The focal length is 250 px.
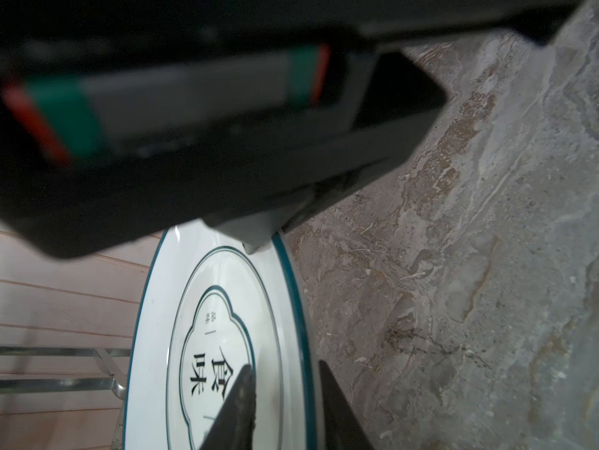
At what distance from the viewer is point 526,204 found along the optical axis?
19.5 cm

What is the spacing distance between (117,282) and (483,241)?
608mm

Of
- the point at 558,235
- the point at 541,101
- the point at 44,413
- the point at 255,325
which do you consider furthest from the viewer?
the point at 44,413

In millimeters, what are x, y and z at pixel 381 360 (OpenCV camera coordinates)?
(72, 113, 226)

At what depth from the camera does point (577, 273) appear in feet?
0.552

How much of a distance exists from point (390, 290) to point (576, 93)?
0.628 feet

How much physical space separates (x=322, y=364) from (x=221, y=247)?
83 millimetres

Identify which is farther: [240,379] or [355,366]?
[355,366]

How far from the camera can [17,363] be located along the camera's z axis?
406 mm

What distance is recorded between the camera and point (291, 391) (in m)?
0.078

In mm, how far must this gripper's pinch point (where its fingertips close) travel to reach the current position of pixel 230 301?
49

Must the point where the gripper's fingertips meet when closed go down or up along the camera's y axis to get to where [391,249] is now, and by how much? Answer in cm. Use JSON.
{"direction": "up", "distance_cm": 2.9}

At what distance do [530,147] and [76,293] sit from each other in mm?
681

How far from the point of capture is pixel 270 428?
85 millimetres

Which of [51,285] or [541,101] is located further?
[51,285]

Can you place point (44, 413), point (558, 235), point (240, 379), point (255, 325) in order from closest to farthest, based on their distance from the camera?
point (240, 379) < point (255, 325) < point (558, 235) < point (44, 413)

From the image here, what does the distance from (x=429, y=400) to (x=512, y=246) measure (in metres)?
0.123

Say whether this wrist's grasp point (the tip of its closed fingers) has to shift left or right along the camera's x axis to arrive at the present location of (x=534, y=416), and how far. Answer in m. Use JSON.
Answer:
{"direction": "right", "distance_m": 0.148}

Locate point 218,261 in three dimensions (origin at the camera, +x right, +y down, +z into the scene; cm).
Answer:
(-4.8, 2.0, 14.4)

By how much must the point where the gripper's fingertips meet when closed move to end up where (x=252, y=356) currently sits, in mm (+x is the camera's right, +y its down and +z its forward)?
(-15, 0, 11)

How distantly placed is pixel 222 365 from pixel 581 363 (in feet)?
0.675

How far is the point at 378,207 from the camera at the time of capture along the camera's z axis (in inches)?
10.89

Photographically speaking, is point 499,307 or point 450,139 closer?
point 499,307

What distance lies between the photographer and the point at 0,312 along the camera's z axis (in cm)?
39.2

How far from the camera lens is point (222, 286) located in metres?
0.138

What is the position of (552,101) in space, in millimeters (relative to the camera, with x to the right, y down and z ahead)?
(191, -87, 205)

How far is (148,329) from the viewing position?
0.198 metres
